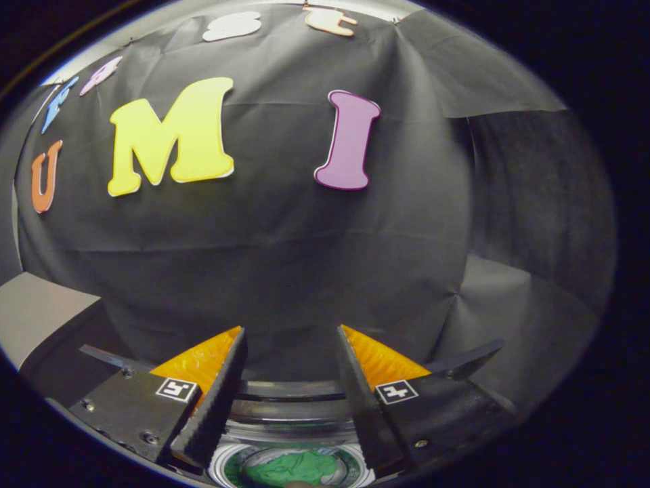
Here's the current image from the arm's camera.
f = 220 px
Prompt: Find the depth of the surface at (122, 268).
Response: 0.428 meters.

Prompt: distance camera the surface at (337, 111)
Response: 0.419 meters.

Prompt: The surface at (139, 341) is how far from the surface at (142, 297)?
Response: 0.294 meters.

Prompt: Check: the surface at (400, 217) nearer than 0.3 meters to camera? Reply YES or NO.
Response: NO.

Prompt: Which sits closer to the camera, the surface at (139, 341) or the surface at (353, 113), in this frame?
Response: The surface at (353, 113).

